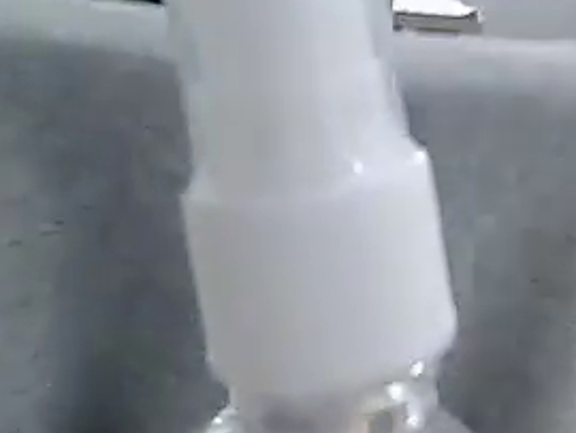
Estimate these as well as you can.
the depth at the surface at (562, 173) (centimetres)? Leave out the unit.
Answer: 31.9
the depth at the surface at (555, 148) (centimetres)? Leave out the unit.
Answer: 31.4
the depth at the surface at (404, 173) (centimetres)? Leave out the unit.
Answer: 11.6
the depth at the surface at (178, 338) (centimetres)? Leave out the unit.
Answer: 31.6
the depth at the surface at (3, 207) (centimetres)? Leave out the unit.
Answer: 29.0
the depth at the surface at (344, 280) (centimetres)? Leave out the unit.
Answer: 11.2
